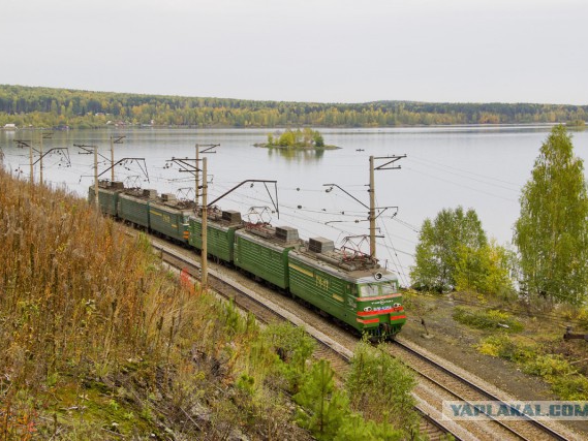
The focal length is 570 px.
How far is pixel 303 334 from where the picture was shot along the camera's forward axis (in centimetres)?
1578

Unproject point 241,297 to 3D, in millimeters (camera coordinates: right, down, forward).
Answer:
(-2373, 3489, 25692)

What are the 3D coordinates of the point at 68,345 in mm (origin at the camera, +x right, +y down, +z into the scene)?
(-2600, 1444, 6567)

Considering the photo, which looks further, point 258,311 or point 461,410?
point 258,311

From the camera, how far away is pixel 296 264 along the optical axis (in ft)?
81.3

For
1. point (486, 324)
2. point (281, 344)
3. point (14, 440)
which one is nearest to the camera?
point (14, 440)

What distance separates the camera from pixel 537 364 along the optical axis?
66.4ft

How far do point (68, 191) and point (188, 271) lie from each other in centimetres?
911

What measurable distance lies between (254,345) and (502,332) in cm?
1651

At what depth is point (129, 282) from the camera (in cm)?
845

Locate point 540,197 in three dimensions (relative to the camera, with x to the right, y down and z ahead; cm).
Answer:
(1663, -153, 3870)

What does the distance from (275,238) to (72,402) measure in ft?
71.9

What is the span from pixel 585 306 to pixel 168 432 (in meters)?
28.8

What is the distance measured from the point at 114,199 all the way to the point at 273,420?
41.8m

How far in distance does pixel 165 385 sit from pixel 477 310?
23567 millimetres

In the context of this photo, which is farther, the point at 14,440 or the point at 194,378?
the point at 194,378

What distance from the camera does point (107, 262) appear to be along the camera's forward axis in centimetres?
897

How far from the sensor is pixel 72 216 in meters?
10.9

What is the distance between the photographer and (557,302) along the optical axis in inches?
1431

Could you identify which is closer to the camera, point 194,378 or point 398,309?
point 194,378

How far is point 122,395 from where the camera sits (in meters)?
6.21

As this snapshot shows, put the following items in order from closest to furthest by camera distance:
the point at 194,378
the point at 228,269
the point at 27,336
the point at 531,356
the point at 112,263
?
the point at 27,336 < the point at 194,378 < the point at 112,263 < the point at 531,356 < the point at 228,269

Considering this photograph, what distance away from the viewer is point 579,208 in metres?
37.6
